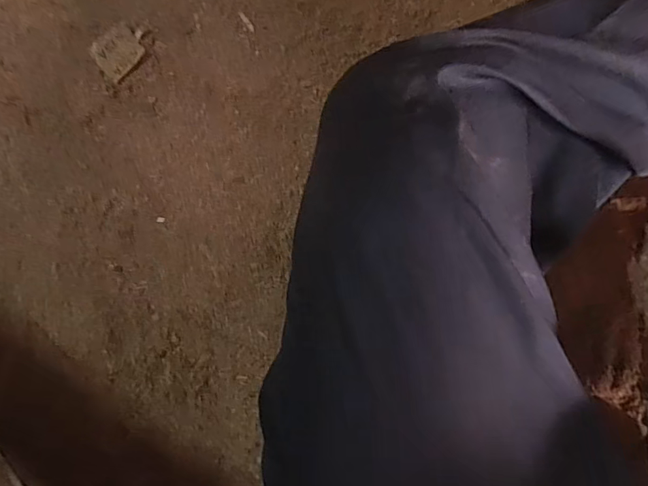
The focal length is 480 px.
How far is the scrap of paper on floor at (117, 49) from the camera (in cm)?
47.2
